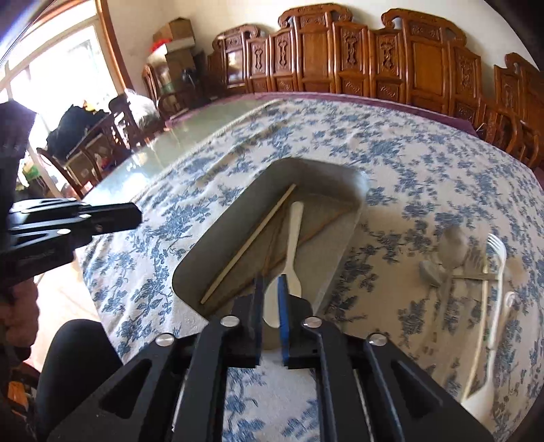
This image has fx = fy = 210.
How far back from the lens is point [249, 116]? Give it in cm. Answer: About 56.2 centimeters.
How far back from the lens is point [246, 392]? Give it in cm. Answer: About 13.5 centimeters.
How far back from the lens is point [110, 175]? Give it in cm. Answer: About 56.6 centimeters.
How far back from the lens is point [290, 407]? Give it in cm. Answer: About 12.1 centimeters.
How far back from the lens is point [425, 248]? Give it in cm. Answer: About 18.8 centimeters.
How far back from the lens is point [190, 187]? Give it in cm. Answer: About 35.2 centimeters.
